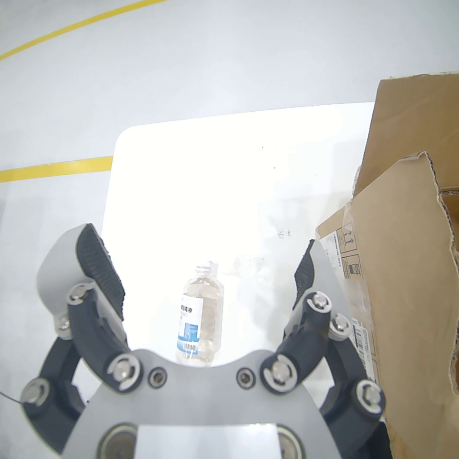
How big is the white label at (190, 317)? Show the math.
Real size ≈ 8.9 cm
Edge pixels: (187, 353), (192, 297)
Size in pixels = √((192 − 187)² + (353 − 297)²) = 56 px
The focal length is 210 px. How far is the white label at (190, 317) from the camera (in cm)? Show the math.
Distance = focal length × real size ÷ size in pixels = 210 × 8.9 ÷ 56 = 33.4 cm
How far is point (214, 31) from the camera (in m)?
1.322
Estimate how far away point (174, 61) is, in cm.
133.9
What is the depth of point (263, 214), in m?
0.418
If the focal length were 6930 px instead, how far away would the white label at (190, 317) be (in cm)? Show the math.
Distance = focal length × real size ÷ size in pixels = 6930 × 8.9 ÷ 56 = 1101.4 cm
